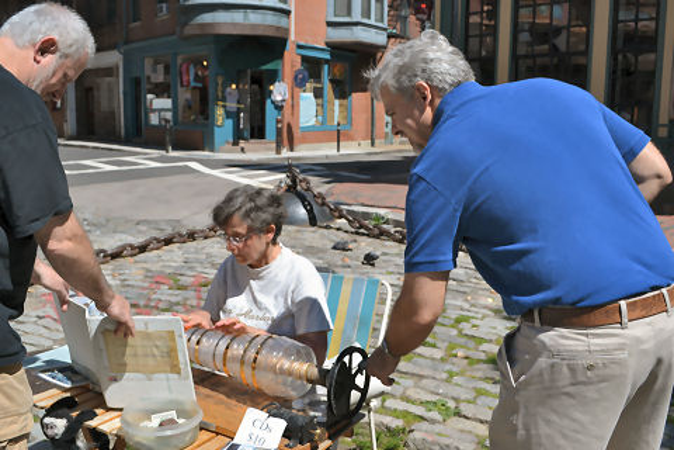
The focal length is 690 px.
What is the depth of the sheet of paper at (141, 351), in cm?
240.6
